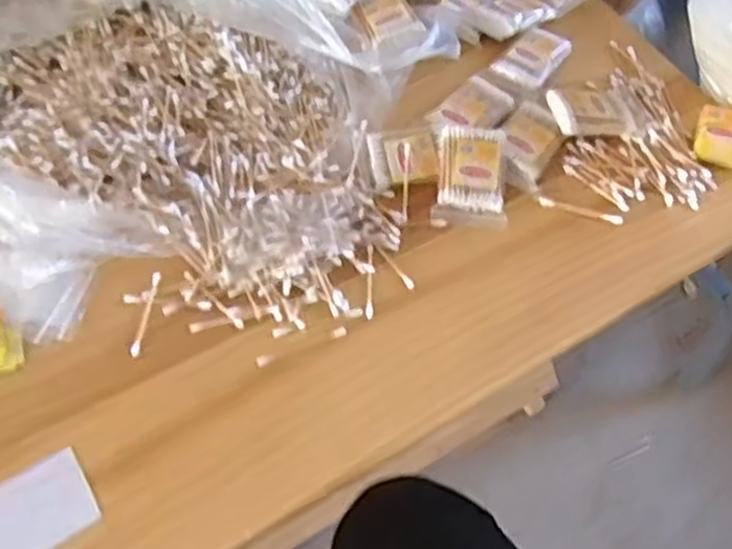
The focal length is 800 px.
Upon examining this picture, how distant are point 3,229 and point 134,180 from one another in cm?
11.8

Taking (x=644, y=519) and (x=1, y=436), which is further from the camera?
(x=644, y=519)

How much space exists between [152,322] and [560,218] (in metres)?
0.354

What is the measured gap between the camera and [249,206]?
698 mm

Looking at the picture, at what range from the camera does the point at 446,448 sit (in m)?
1.078

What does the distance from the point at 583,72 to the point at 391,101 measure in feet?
0.679

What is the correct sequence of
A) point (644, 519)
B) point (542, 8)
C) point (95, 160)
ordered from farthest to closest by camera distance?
point (644, 519)
point (542, 8)
point (95, 160)

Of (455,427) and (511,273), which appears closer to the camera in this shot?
(511,273)

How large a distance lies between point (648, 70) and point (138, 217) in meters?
0.510

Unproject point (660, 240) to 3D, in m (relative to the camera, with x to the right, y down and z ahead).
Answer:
(0.257, -0.029, 0.669)

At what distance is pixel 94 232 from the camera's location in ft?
2.208

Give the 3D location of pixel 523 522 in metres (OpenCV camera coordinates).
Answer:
(0.211, 0.331, 1.058)

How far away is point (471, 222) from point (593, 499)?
56.8cm

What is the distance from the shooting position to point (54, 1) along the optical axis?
80.3 centimetres

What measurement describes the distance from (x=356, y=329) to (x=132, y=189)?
232mm

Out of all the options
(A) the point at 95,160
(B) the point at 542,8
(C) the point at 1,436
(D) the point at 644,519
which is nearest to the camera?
(C) the point at 1,436

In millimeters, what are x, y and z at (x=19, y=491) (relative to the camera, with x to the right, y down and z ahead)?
(-242, 153, 605)

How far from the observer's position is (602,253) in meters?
0.667

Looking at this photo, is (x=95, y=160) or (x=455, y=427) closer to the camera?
(x=95, y=160)

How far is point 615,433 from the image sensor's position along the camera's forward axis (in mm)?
1102

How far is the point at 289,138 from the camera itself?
29.17 inches

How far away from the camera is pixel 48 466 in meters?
0.614

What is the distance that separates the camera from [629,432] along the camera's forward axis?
1099 millimetres
